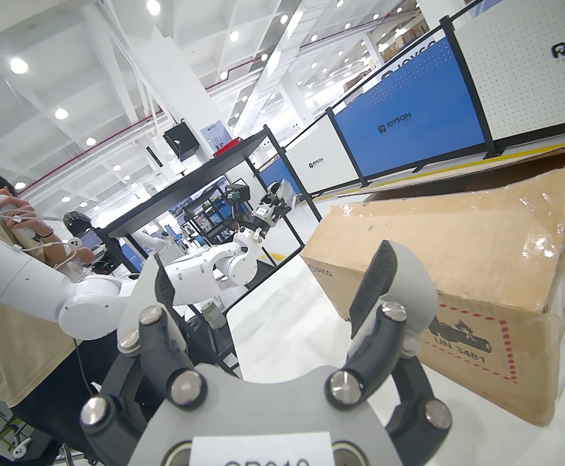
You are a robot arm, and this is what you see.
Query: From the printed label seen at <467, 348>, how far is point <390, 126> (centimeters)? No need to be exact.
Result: 278 centimeters
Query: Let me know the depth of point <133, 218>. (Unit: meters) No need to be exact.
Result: 0.78 meters
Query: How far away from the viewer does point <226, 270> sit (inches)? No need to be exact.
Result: 20 inches
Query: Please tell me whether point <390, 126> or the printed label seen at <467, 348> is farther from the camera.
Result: point <390, 126>
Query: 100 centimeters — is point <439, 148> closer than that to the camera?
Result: no
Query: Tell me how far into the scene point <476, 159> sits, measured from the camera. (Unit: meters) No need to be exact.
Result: 1.81 meters
